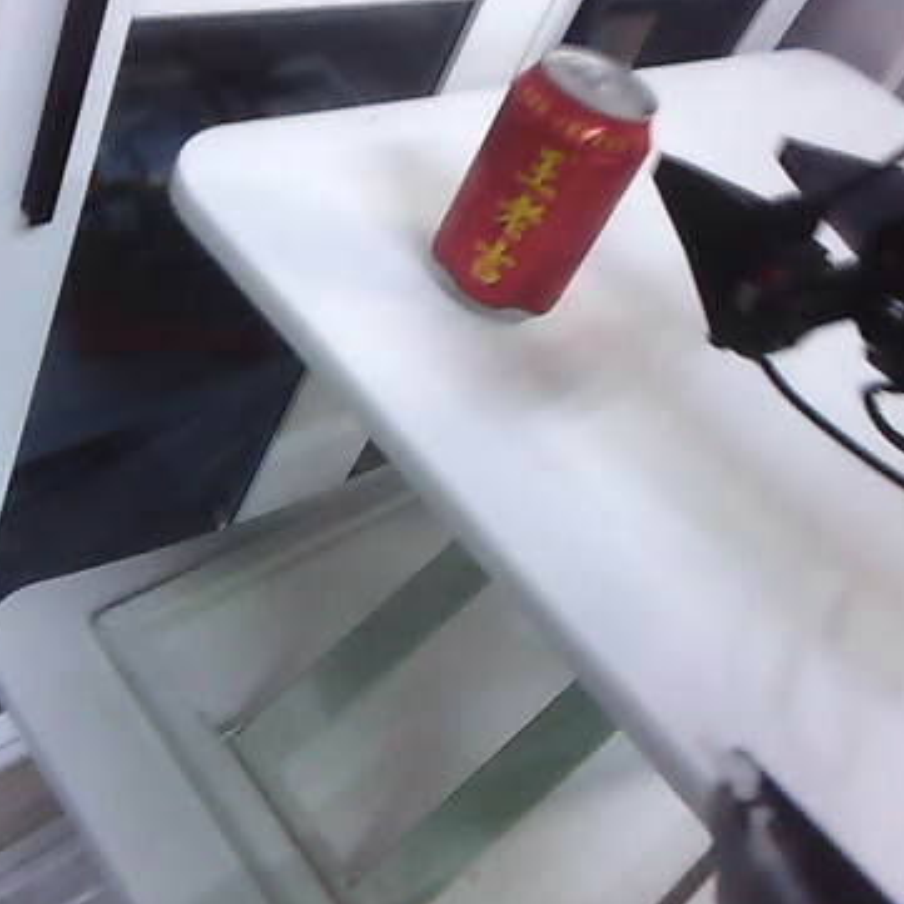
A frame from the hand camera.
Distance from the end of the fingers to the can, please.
39.3 cm.
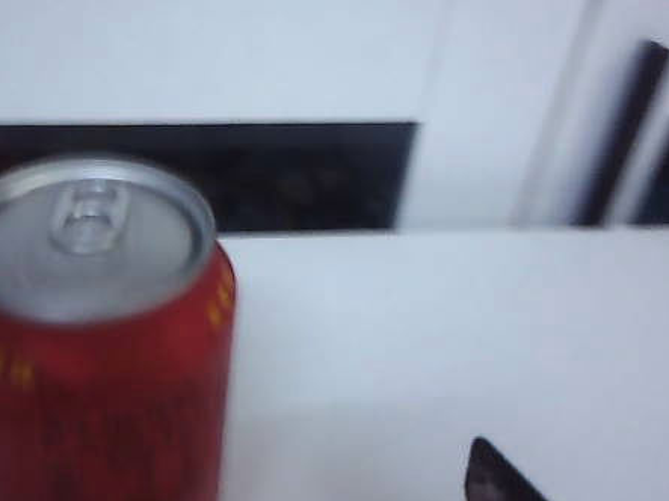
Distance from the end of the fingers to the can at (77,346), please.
3.2 cm.
